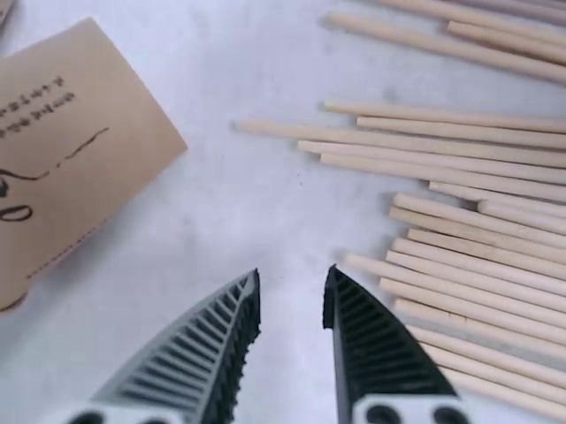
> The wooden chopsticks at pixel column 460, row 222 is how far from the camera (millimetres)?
145 mm
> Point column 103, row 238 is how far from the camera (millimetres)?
168 mm
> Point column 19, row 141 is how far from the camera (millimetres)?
111 mm
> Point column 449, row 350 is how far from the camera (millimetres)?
141 mm
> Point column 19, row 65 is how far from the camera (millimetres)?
113 mm
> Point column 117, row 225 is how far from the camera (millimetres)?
168 mm
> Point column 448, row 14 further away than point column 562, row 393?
yes
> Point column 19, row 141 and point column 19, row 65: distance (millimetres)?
22 mm
